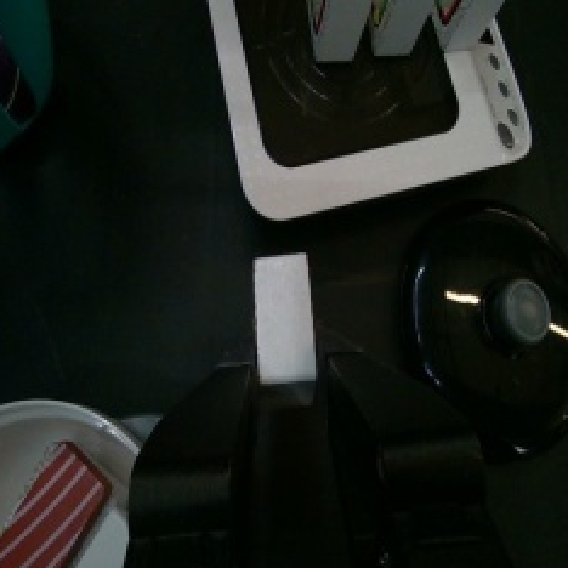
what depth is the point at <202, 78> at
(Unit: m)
0.224 m.
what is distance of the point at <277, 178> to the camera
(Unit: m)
0.189 m.
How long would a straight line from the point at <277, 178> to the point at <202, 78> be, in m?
0.077 m.
